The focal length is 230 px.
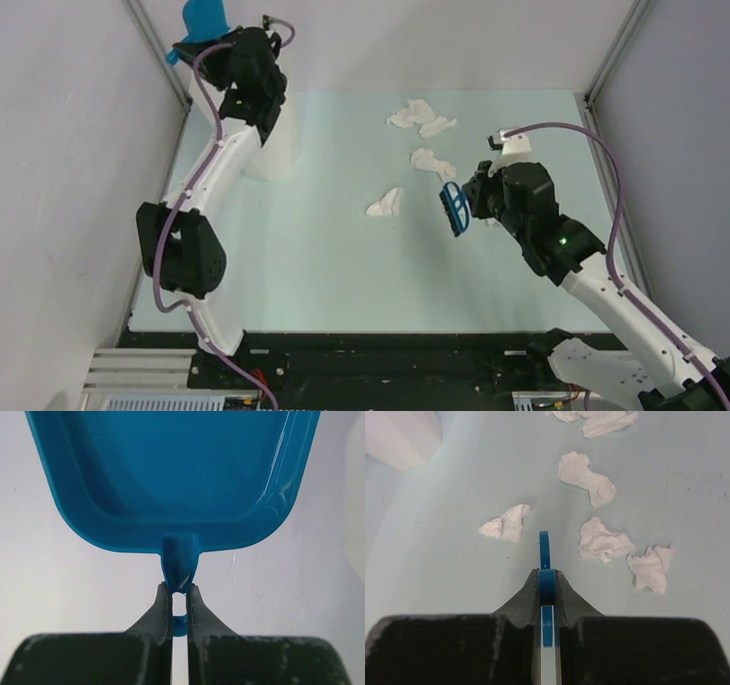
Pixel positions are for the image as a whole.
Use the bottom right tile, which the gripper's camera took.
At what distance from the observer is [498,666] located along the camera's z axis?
31mm

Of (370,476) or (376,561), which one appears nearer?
(376,561)

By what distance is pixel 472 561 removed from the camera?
41.6 cm

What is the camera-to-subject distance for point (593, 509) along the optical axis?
0.40 metres

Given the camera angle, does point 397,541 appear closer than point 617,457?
No

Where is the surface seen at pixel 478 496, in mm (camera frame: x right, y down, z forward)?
(-139, -104, 455)

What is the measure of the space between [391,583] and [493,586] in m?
0.21

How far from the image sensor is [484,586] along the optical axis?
39.8 cm

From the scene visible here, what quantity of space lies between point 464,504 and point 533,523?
0.503 ft

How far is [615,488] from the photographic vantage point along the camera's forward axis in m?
0.40

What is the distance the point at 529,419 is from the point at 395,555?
40.1cm

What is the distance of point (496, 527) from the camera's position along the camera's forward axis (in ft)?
1.40

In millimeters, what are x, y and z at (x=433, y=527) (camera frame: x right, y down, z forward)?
(-231, -42, 455)

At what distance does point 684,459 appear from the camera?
1.300 ft

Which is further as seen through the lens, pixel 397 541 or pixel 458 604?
pixel 397 541

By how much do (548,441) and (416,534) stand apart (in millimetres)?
332

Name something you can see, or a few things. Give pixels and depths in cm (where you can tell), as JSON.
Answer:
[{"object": "blue brush", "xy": [544, 548]}, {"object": "worktop", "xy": [439, 571], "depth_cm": 42.4}, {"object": "paper scraps", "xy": [602, 541], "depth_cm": 37.9}]

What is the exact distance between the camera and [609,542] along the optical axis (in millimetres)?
377
